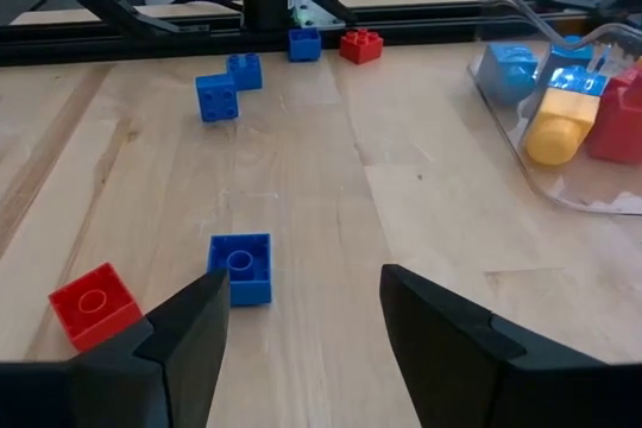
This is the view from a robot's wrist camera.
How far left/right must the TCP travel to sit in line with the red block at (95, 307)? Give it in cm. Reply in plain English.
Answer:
Estimate: 9.4 cm to the left.
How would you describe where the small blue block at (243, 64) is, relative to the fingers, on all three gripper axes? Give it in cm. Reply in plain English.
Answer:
Move the gripper 3.7 cm to the left, 6.1 cm up and 30.1 cm forward.
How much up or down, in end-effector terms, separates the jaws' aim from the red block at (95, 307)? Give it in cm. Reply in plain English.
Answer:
A correction of 5.0 cm down.
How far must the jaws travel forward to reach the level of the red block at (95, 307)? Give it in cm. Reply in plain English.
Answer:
6.1 cm forward.
